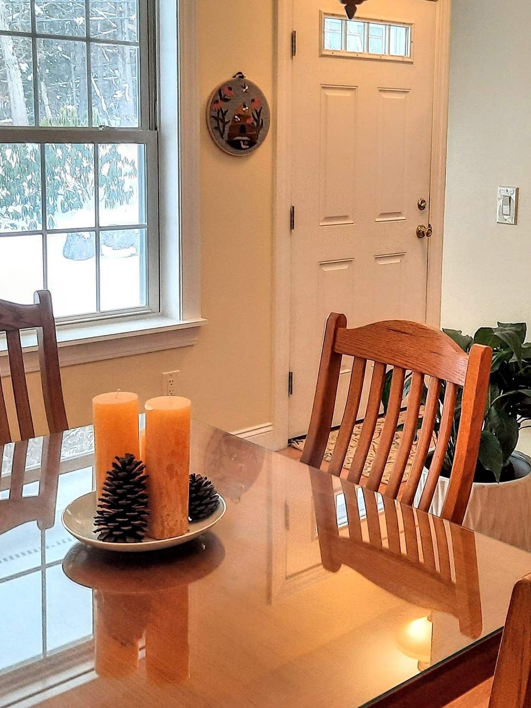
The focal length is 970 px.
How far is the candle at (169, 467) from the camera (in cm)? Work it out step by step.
Endpoints: (166, 395), (164, 539)
True size ≈ 23.9 cm
Size in the image = √((166 - 164)² + (539 - 395)²) = 144 px
Distance from the camera = focal length · true size / size in the image = 970 · 23.9 / 144 = 161.0 cm
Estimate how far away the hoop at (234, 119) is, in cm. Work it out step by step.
Endpoints: (238, 72), (238, 155)
True size ≈ 34.1 cm
Size in the image = 155 - 72 = 83 px
Distance from the camera = focal length · true size / size in the image = 970 · 34.1 / 83 = 398.5 cm
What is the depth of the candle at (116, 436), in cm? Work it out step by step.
Endpoints: (98, 395), (101, 492)
True size ≈ 16.5 cm
Size in the image = √((101 - 98)² + (492 - 395)²) = 97 px
Distance from the camera = focal length · true size / size in the image = 970 · 16.5 / 97 = 165.0 cm
